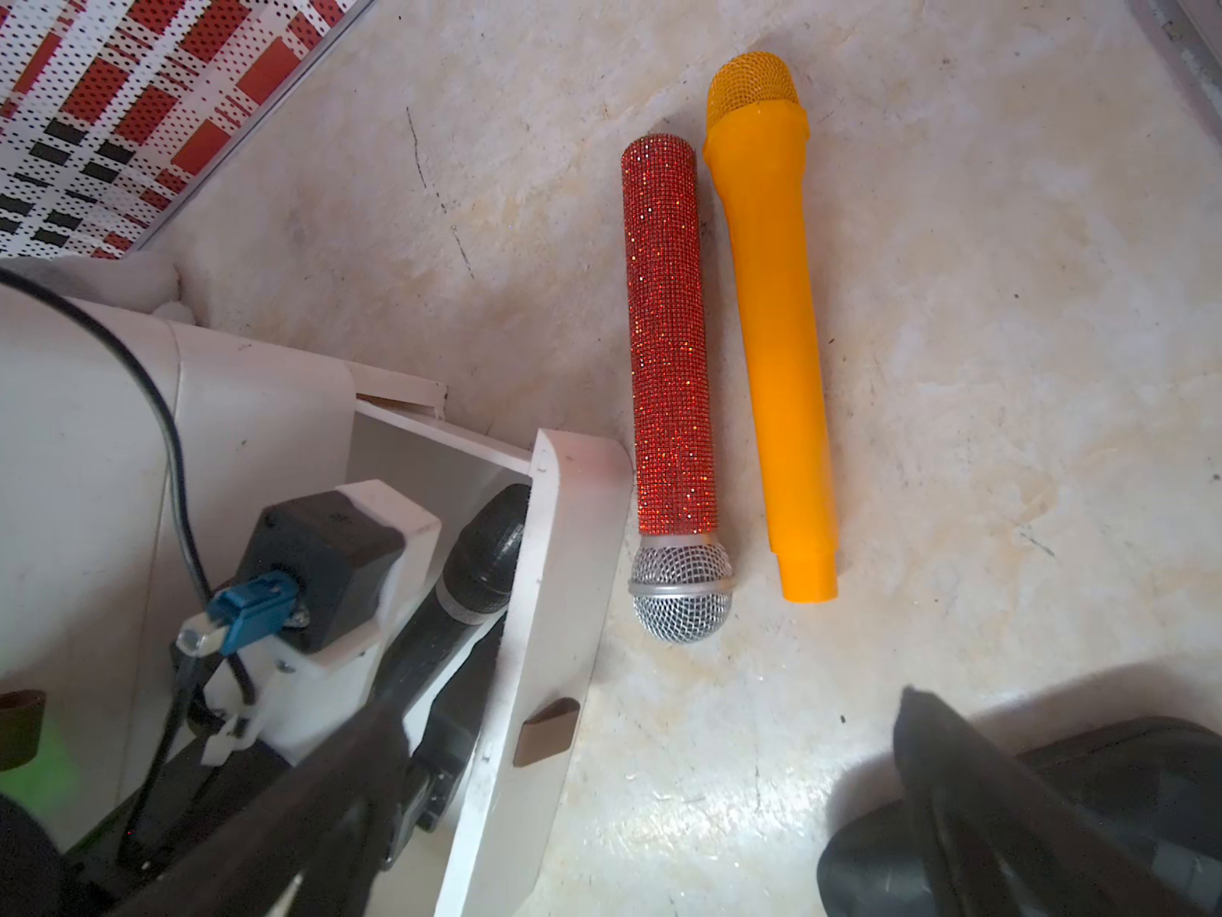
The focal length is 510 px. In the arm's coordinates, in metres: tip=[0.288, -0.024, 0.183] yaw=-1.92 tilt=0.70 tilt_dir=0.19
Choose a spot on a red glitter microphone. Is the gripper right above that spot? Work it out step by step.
Red glitter microphone: pixel (668, 341)
Where the gripper would land: (788, 606)
Offset right in the picture ≈ -0.049 m
Offset up in the picture ≈ 0.120 m
Picture right, in the arm's axes = (cos(yaw), sin(yaw)) = (cos(-1.92), sin(-1.92)) = (-0.342, -0.940)
Picture up, in the arm's axes = (-sin(yaw), cos(yaw)) = (0.940, -0.342)
Move = offset right * picture right + offset up * picture up = -0.049 * (-0.342, -0.940) + 0.120 * (0.940, -0.342) = (0.130, 0.005) m
Goal = tip + move = (0.288, -0.024) + (0.130, 0.005) = (0.418, -0.019) m
Length of the move = sqrt(0.130^2 + 0.005^2) = 0.130 m
Lined up (within 0.02 m)? 0.130 >= 0.02, so no
